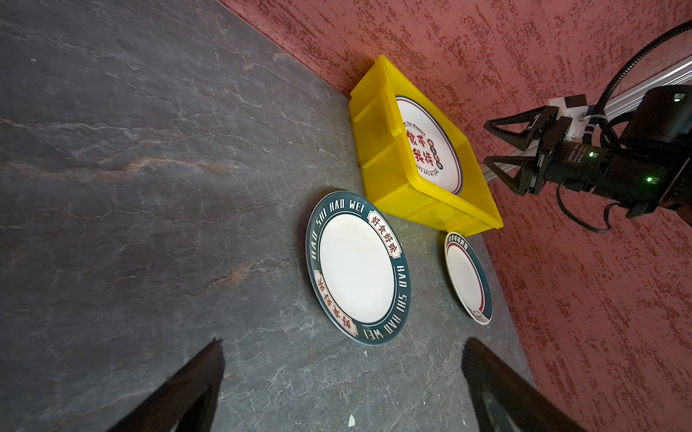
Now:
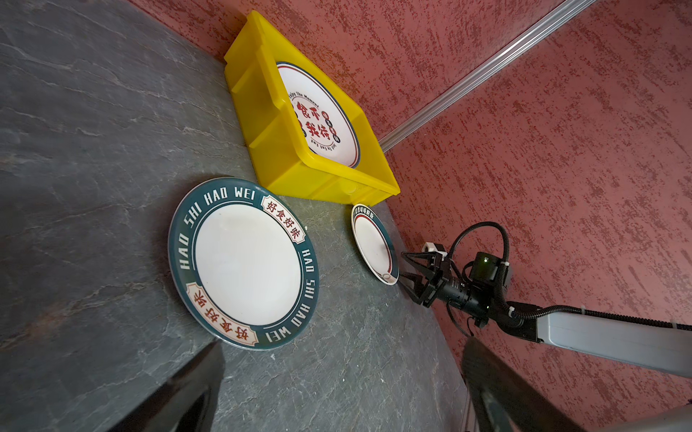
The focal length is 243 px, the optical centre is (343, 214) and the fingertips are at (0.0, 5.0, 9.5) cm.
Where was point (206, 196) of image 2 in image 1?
[330, 204]
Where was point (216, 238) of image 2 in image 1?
[333, 240]
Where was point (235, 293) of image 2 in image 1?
[343, 288]
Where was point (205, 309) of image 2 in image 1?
[324, 294]
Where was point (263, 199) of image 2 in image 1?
[369, 213]
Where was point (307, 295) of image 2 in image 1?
[399, 307]
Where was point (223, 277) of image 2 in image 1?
[336, 272]
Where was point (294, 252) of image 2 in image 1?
[390, 266]
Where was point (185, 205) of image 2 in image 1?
[317, 209]
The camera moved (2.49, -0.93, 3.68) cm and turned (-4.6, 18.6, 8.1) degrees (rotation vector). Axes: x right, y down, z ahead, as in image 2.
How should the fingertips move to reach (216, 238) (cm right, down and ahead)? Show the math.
Same point in image 1: (333, 240)
Lens distortion: small
With the camera's turn undone = (333, 240) rotated by (4.6, -18.6, -8.1) degrees = (253, 228)
Disparity in x = 253 - 216 = 37 px
Pixels from centre = 253 - 343 = -90 px
Depth = (focal length * move right - pixels from centre * move ahead) / disparity = (243 * 2.49 - (-90) * 3.68) / 37 = (605.07 - (-331.2)) / 37 = 936.27 / 37 = 25.3 cm
Right of the camera = (x - centre x) * depth / focal length = (216 - 343) * 25.3 / 243 = -13.2 cm
Down from the camera = (y - centre y) * depth / focal length = (238 - 214) * 25.3 / 243 = 2.5 cm
From the fingertips = (right, down, depth) - fingertips = (-13.2, 2.5, 25.3) - (0.0, 5.0, 9.5) = (-13.2, -2.5, 15.8) cm
Would the fingertips close on that exact spot? no
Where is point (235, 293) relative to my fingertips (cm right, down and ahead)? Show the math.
Same point in image 1: (343, 288)
Lens distortion: small
With the camera's turn undone = (343, 288) rotated by (4.6, -18.6, -8.1) degrees = (272, 275)
Disparity in x = 272 - 235 = 37 px
Pixels from centre = 272 - 343 = -71 px
Depth = (focal length * move right - pixels from centre * move ahead) / disparity = (243 * 2.49 - (-71) * 3.68) / 37 = (605.07 - (-261.28)) / 37 = 866.35 / 37 = 23.4 cm
Right of the camera ~ -10.4 cm
Down from the camera ~ 7.2 cm
From the fingertips = (right, down, depth) - fingertips = (-10.4, 7.2, 23.4) - (0.0, 5.0, 9.5) = (-10.4, 2.2, 13.9) cm
Would the fingertips close on that exact spot? no
